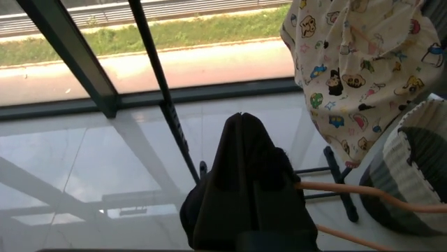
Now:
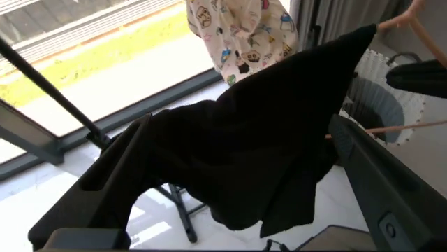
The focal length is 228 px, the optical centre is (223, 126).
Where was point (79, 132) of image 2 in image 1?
[138, 96]
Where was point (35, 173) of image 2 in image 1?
[88, 119]
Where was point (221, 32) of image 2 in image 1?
[325, 47]
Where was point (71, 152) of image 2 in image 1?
[124, 111]
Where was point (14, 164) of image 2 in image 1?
[75, 104]
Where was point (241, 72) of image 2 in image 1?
[330, 93]
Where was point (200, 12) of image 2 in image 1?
[306, 21]
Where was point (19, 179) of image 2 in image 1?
[74, 119]
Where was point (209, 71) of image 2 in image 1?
[277, 79]
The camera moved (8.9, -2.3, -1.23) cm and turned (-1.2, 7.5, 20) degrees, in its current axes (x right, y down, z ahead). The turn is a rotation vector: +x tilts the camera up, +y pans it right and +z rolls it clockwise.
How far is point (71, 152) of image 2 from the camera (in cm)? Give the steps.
Match in image 1: (124, 111)
Lens distortion: small
Without the rotation = (124, 111) rotated by (1.2, -7.5, -20) degrees = (87, 148)
Disparity in x = 87 − 71 = 16 px
Pixels from centre = 87 − 223 = -136 px
Depth = (focal length × move right − pixels from centre × move ahead) / disparity = (228 × 8.9 − (-136) × (-1.23)) / 16 = (2029.2 − 167.28) / 16 = 1861.92 / 16 = 116.4 cm
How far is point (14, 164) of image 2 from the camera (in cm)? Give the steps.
Match in image 1: (75, 104)
Lens distortion: small
Without the rotation = (75, 104) rotated by (1.2, -7.5, -20) degrees = (30, 160)
Disparity in x = 30 − 14 = 16 px
Pixels from centre = 30 − 223 = -193 px
Depth = (focal length × move right − pixels from centre × move ahead) / disparity = (228 × 8.9 − (-193) × (-1.23)) / 16 = (2029.2 − 237.39) / 16 = 1791.81 / 16 = 112.0 cm
